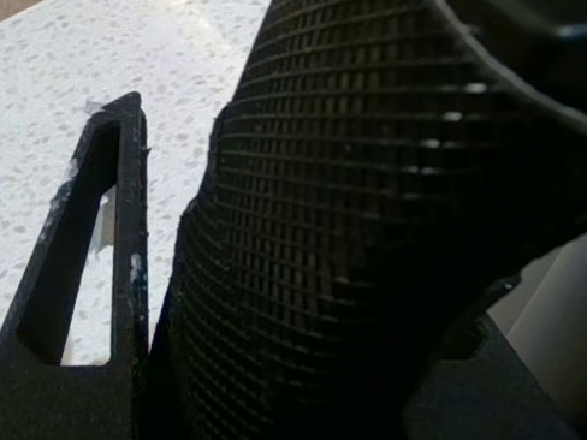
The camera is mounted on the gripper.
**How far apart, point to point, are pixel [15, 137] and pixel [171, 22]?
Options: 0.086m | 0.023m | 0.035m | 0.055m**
0.086m

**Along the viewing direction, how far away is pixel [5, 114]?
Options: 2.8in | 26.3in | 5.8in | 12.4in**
12.4in

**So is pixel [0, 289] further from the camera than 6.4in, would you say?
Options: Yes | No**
Yes

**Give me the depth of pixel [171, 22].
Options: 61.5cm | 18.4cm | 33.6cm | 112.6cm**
33.6cm

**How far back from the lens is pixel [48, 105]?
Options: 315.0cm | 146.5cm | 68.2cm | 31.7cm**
31.7cm

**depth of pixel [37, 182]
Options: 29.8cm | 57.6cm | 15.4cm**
29.8cm

